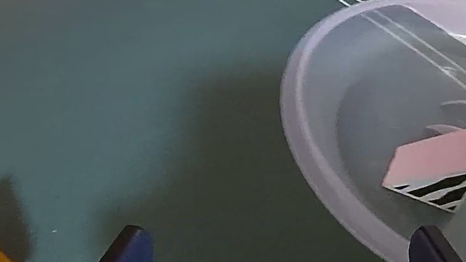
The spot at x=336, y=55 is 21 mm above the work surface.
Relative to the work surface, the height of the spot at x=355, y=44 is 18 mm.
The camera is 164 mm above the work surface.
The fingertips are 44 mm off the work surface.
